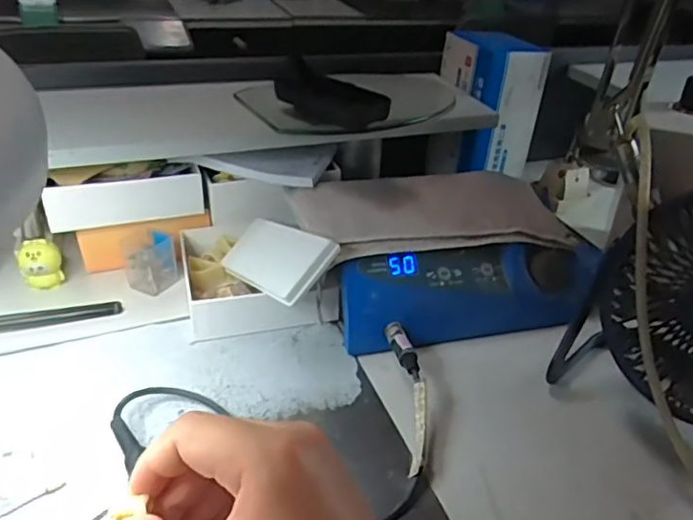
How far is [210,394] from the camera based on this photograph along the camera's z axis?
45.5 cm

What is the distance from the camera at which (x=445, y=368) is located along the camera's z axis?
48.6 cm

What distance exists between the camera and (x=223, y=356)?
492 mm

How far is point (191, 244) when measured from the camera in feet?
1.94

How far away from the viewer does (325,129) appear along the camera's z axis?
21.59 inches

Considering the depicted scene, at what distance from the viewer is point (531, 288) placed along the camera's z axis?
519 mm

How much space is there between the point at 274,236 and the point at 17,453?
0.800 feet

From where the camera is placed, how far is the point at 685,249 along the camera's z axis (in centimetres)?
42.2

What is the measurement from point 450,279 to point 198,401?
22.4cm

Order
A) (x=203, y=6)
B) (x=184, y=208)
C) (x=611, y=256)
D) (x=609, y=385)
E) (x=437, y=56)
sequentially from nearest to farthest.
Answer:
(x=611, y=256)
(x=609, y=385)
(x=184, y=208)
(x=437, y=56)
(x=203, y=6)

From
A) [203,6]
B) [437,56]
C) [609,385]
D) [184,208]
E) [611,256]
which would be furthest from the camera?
[203,6]

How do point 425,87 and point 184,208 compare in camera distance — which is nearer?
point 184,208

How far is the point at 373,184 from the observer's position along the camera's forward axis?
0.59 m

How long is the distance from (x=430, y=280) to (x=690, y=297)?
0.657 ft

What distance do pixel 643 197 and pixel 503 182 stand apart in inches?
9.11

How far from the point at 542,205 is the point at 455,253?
145 millimetres

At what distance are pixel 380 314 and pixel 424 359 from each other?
0.177 feet

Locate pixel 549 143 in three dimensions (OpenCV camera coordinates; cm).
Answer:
(29.7, -17.1, 85.1)

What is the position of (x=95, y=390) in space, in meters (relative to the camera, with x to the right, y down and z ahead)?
(-0.185, 0.096, 0.453)

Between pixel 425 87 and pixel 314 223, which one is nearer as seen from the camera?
pixel 314 223

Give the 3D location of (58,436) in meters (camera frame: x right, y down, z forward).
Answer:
(-0.194, 0.119, 0.417)

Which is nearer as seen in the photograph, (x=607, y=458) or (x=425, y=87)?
(x=607, y=458)

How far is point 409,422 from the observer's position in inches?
17.15
